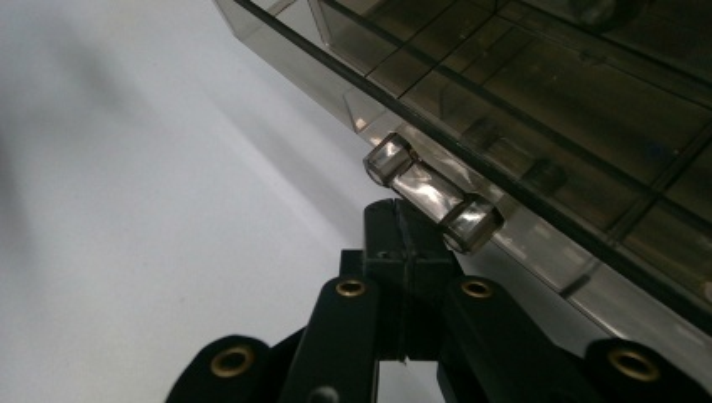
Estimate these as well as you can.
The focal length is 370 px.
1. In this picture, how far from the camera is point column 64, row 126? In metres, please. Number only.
0.22
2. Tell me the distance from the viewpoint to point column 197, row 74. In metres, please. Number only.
0.21
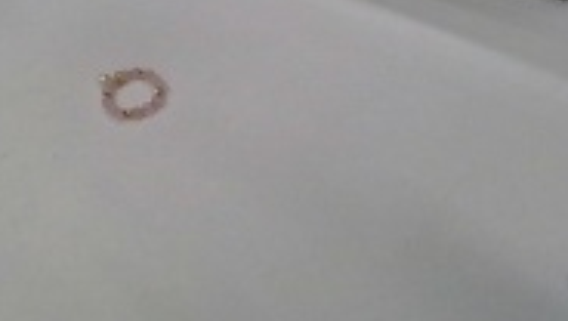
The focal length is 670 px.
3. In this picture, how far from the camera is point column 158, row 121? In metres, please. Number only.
0.25
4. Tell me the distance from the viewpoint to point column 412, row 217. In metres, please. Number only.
0.21
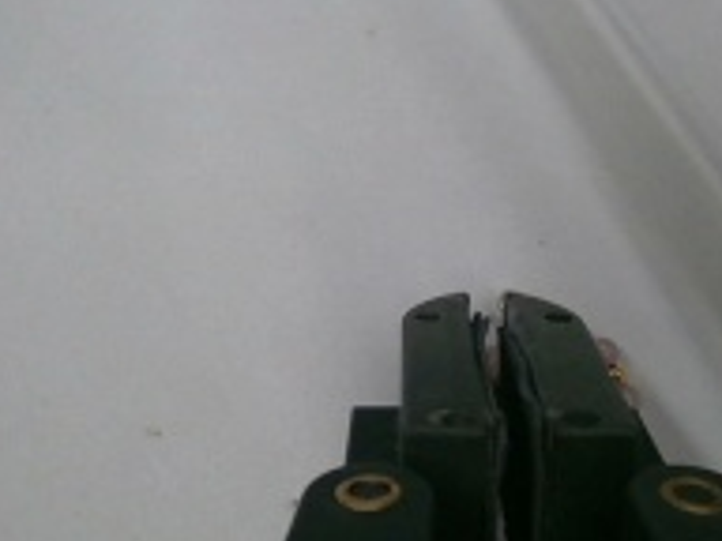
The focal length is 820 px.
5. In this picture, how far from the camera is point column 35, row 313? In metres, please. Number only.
0.12
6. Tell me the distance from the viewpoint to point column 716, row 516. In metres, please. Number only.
0.06
